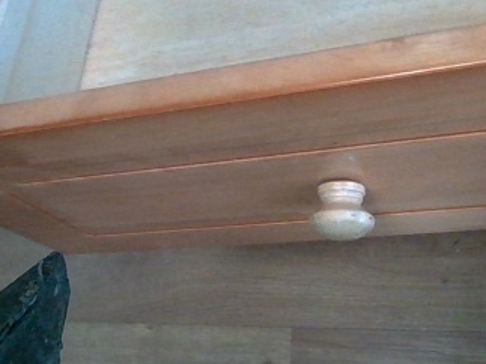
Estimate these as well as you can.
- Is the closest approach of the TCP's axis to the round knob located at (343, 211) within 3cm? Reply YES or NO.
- NO
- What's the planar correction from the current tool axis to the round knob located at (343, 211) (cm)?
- 2.5cm right and 6.5cm down.
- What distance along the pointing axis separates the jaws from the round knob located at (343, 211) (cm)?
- Approximately 10.1cm.
